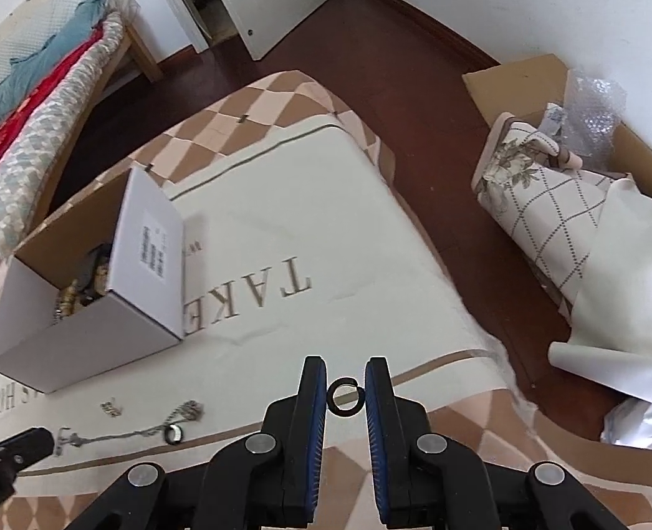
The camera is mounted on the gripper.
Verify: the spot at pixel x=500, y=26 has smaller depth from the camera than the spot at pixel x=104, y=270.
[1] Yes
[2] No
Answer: [2] No
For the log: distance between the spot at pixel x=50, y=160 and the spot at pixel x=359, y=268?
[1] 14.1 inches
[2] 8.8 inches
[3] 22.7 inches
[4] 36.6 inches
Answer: [4] 36.6 inches
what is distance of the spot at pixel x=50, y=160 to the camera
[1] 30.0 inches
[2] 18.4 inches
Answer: [1] 30.0 inches
